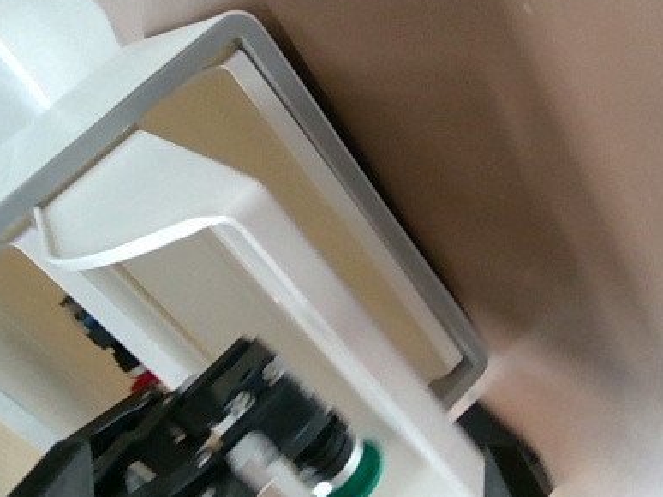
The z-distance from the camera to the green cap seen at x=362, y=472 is two hundred eighteen millimetres.
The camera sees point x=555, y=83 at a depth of one hundred eighty-nine millimetres.
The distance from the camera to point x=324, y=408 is two hundred twenty-five millimetres.
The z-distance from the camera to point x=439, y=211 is three hundred thirty-seven millimetres.
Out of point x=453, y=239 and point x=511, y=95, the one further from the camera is point x=453, y=239.
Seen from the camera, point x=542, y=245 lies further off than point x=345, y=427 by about forty-two millimetres.
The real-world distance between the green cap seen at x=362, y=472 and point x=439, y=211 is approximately one hundred fifty-six millimetres.
